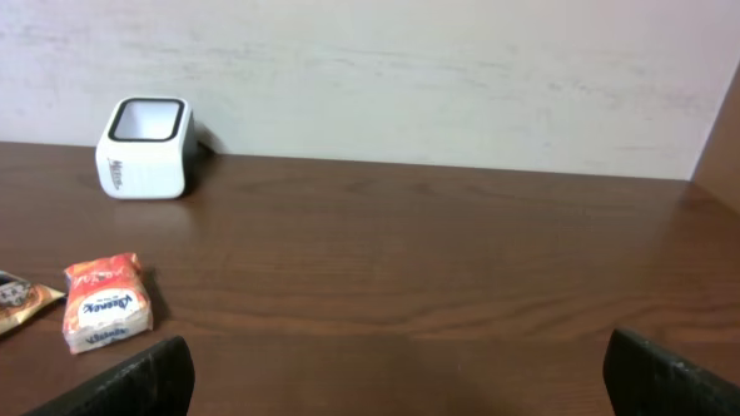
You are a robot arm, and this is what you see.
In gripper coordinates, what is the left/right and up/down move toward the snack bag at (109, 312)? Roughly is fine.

0.20 m left, then 0.10 m down

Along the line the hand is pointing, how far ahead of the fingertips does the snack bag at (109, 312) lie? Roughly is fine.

0.16 m

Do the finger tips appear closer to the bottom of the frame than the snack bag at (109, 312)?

yes

